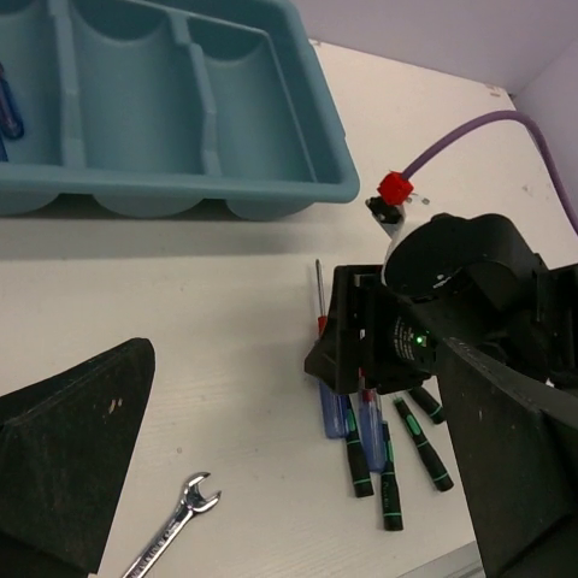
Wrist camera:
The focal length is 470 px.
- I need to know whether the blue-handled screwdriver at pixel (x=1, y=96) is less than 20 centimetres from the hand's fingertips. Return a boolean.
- False
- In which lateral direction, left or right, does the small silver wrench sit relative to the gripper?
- Left
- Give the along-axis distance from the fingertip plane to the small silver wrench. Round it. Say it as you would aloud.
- Two centimetres
